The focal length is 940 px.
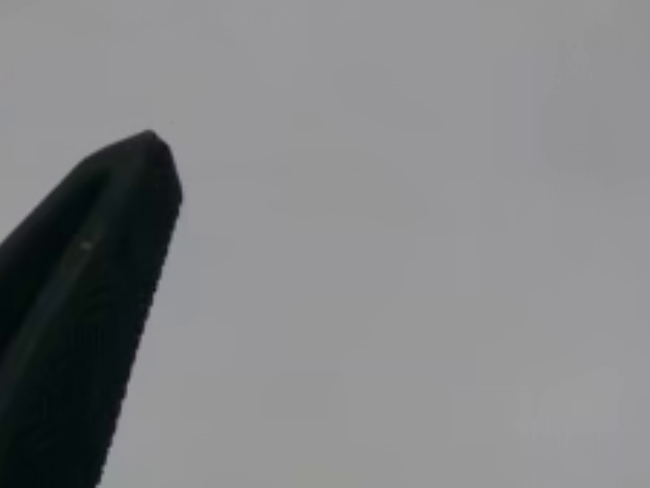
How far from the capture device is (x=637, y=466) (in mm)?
249

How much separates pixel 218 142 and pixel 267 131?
0.061 feet

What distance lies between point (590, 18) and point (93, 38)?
0.702 ft

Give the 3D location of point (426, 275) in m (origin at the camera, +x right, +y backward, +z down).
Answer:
(0.033, -0.303, 0.010)

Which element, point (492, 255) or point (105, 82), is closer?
point (492, 255)

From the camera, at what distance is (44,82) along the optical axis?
0.39 meters

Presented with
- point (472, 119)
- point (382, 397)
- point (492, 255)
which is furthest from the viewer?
point (472, 119)

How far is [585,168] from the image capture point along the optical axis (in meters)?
0.34

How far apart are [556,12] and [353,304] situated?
193mm

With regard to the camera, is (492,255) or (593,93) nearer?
(492,255)

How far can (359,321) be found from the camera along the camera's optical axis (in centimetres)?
29.1

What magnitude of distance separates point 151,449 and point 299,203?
0.10 metres

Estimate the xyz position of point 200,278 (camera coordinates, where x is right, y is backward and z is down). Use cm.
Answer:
(-3.8, -30.7, 1.1)

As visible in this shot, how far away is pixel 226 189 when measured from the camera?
1.105ft

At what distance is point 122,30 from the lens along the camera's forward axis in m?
0.41

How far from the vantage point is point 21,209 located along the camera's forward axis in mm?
334

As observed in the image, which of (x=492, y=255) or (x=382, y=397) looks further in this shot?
(x=492, y=255)

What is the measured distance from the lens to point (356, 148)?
350 millimetres

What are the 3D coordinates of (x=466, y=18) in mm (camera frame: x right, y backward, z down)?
(63, -408, -100)

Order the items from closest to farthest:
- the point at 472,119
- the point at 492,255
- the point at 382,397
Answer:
the point at 382,397 → the point at 492,255 → the point at 472,119

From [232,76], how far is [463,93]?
0.304 feet

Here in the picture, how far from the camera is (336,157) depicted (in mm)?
346

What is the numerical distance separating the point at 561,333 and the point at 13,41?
26.0cm
